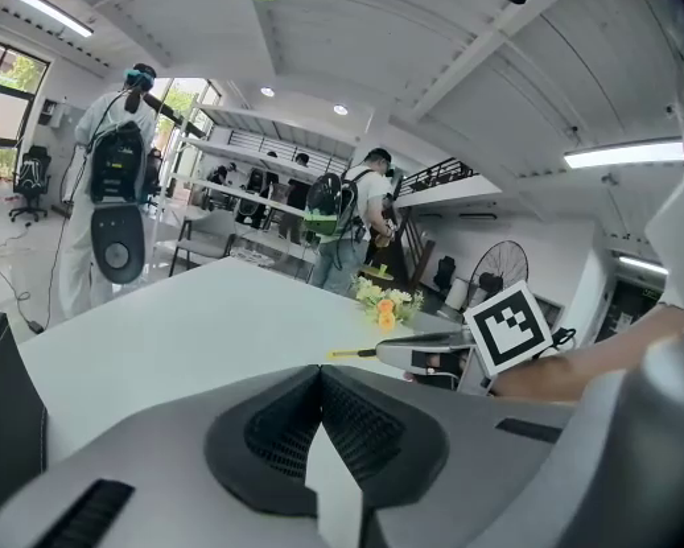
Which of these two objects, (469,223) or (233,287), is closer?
(233,287)

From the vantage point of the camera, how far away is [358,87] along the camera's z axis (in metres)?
2.030

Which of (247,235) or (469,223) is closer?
(247,235)

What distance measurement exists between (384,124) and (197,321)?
2855 millimetres

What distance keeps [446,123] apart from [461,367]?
3172 millimetres

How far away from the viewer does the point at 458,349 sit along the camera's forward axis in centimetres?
18.4

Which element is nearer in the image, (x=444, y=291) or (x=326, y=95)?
(x=326, y=95)

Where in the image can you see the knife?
[354, 353]

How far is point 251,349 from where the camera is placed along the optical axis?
26.8 cm

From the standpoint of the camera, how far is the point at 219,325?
0.926ft

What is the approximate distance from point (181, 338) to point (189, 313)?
66 millimetres

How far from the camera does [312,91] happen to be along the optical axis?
6.673 feet

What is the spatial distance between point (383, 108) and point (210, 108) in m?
2.067

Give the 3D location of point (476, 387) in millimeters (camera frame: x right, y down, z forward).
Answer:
(133, 111, 164)

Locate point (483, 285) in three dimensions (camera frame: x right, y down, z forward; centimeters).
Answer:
(128.9, 11.1, 163.5)

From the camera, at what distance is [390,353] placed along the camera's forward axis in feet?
0.788

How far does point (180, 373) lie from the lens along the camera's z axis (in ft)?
0.563

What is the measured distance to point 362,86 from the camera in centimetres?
201.7
